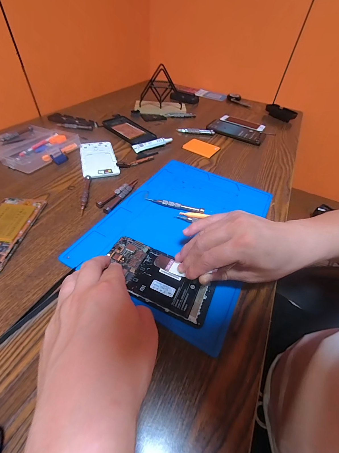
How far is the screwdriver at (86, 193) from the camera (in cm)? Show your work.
Edges: (88, 176), (81, 215)
Physical span across the view ≈ 7.2 cm
Span in pixels = √((88 − 81)² + (215 − 176)²) = 40 px
Focal length ≈ 210 px
Distance from the camera = focal length × physical span ÷ span in pixels = 210 × 7.2 ÷ 40 = 37.8 cm
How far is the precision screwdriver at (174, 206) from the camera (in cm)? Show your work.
Edges: (145, 199), (204, 212)
Physical span across the view ≈ 10.5 cm
Span in pixels = √((204 − 145)² + (212 − 199)²) = 60 px
Distance from the camera = focal length × physical span ÷ span in pixels = 210 × 10.5 ÷ 60 = 36.8 cm
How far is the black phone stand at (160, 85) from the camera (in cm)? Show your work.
Edges: (165, 67), (139, 107)
Physical span across the view ≈ 15.4 cm
Span in pixels = √((165 − 139)² + (107 − 67)²) = 48 px
Distance from the camera = focal length × physical span ÷ span in pixels = 210 × 15.4 ÷ 48 = 67.4 cm
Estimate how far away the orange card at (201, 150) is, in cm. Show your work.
Edges: (185, 143), (215, 153)
Physical span across the view ≈ 8.0 cm
Span in pixels = √((215 − 185)² + (153 − 143)²) = 32 px
Distance from the camera = focal length × physical span ÷ span in pixels = 210 × 8.0 ÷ 32 = 52.5 cm
